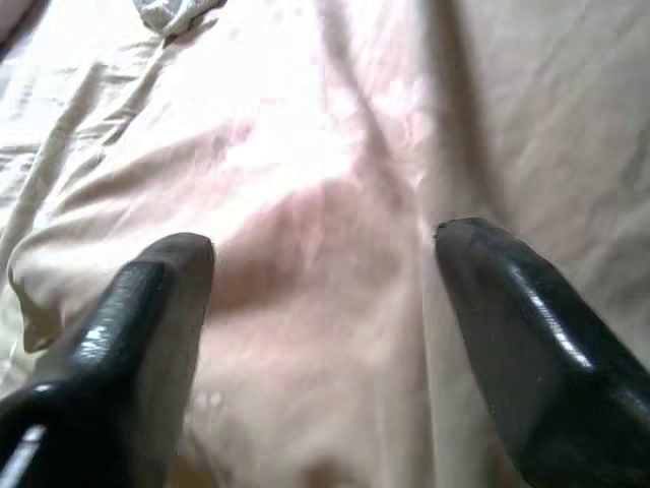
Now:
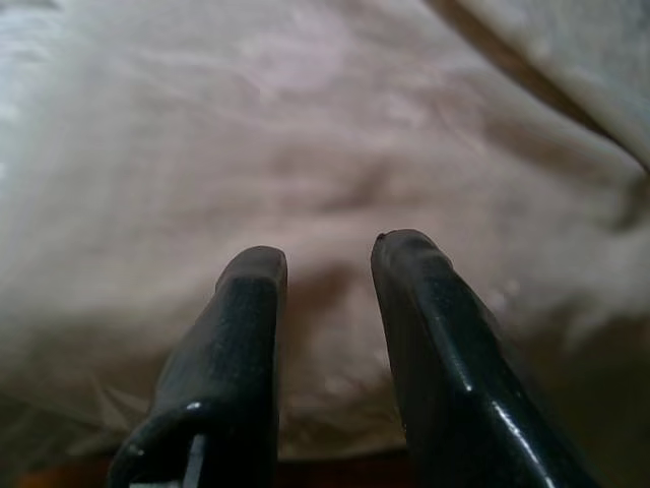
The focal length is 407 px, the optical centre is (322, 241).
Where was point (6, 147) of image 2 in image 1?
[312, 308]
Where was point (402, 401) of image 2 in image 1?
on the gripper
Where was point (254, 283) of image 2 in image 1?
on the gripper
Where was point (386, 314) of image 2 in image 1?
on the gripper
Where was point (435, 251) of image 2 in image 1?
on the gripper
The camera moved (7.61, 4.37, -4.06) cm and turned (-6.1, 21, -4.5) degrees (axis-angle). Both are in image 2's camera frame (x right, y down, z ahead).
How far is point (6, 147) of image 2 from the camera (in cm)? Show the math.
In image 1: (312, 308)
Lens distortion: small
With the camera's turn undone = (312, 308) rotated by (6.1, -21, 4.5) degrees = (151, 260)
Parallax in x = 151 - 6 = 145 px
Pixels from centre = 151 - 322 = -171 px
Depth = (focal length × move right - pixels from centre × move ahead) / parallax = (407 × 7.61 - (-171) × (-4.06)) / 145 = (3097.27 - 694.26) / 145 = 2403.01 / 145 = 16.6 cm
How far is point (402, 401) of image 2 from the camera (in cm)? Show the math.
In image 1: it moves with the camera, so can't triangulate
Depth ≈ 7.7 cm
